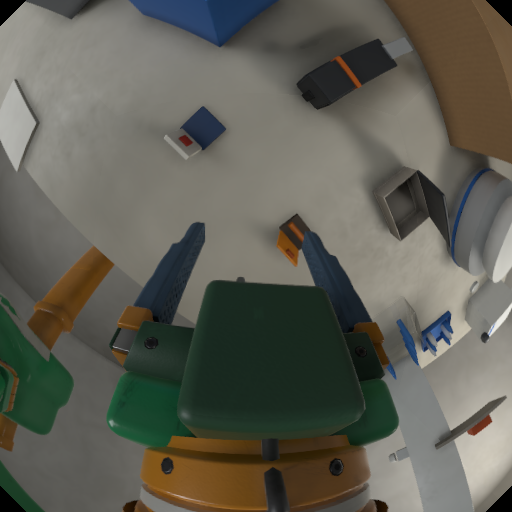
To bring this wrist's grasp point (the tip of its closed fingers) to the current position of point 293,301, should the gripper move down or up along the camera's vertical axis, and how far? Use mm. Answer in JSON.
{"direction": "down", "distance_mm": 27}

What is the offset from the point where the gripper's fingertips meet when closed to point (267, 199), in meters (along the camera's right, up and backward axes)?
(0.019, 0.073, -0.154)

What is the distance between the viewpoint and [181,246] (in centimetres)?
12.4

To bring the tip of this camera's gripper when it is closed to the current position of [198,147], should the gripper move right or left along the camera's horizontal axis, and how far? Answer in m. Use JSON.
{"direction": "left", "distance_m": 0.081}

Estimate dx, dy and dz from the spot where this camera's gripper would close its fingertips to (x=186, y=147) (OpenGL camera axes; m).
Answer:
(-0.092, 0.128, -0.072)

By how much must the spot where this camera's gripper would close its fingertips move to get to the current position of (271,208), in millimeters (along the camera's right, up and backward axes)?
(26, 60, -162)

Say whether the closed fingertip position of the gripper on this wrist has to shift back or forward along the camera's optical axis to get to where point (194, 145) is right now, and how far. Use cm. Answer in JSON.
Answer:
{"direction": "forward", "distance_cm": 8.6}

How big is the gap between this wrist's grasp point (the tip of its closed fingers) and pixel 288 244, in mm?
180

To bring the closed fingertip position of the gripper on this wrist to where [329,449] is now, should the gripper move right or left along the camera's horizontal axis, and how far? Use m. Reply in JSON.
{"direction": "right", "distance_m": 0.016}

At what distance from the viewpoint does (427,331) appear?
57.9 centimetres

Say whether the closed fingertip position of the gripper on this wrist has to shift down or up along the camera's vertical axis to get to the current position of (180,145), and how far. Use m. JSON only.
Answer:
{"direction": "up", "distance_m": 0.128}

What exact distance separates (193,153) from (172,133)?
0.138 ft

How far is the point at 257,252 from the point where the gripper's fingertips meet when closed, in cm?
20.4

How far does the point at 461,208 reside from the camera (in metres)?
0.301

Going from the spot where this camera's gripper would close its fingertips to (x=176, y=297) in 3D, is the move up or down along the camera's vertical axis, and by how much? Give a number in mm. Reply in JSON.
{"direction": "down", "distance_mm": 38}

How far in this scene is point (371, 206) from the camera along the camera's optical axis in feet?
1.093

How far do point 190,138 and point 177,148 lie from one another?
37 millimetres

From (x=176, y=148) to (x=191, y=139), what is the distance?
37mm

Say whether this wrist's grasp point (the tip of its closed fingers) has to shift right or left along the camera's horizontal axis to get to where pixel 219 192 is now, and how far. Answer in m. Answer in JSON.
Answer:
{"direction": "left", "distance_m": 0.056}

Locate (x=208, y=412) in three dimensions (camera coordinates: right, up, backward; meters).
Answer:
(-0.007, -0.023, -0.023)
